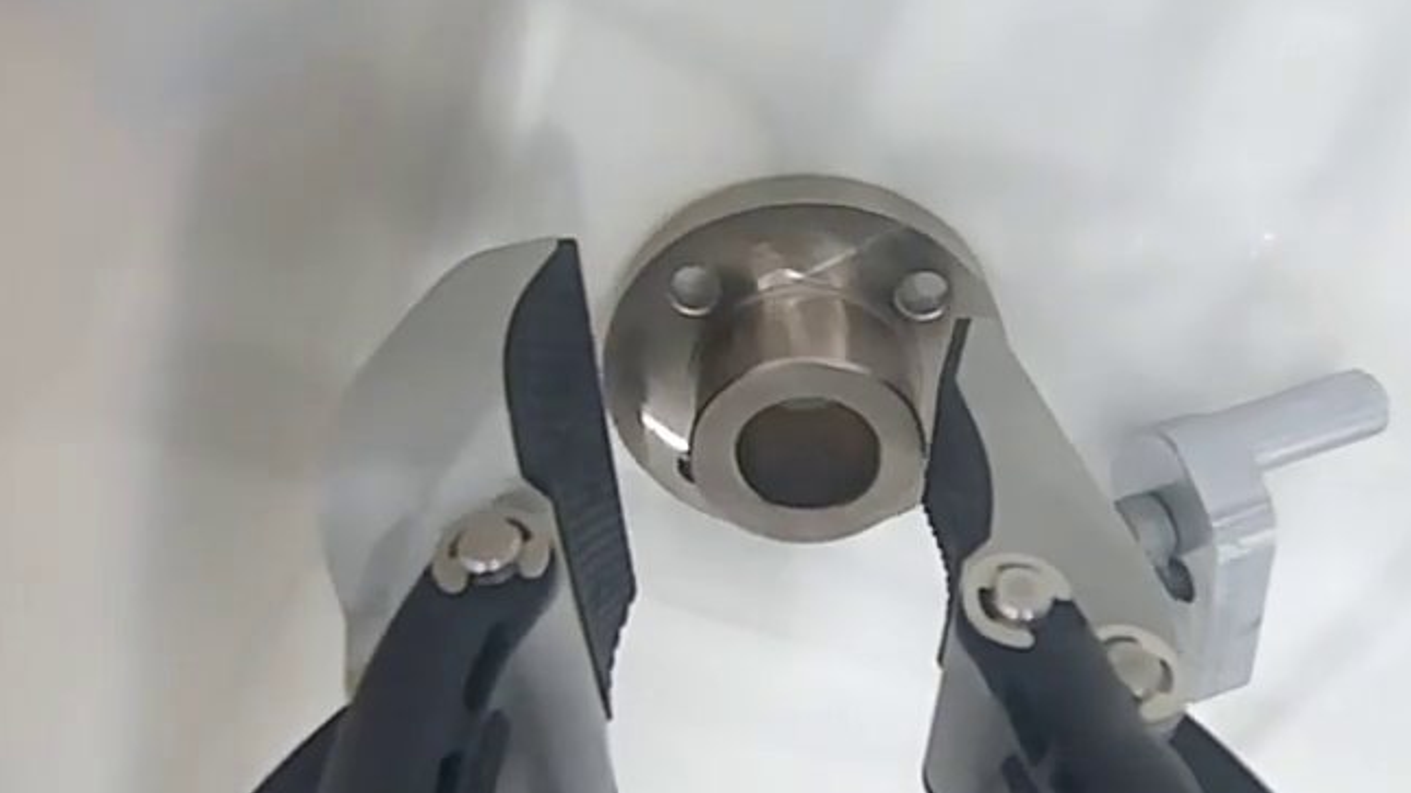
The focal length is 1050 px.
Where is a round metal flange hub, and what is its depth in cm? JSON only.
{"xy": [776, 335], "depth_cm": 12.8}
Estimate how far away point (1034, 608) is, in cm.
8.8
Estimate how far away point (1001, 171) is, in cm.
13.2
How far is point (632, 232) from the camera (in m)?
0.138
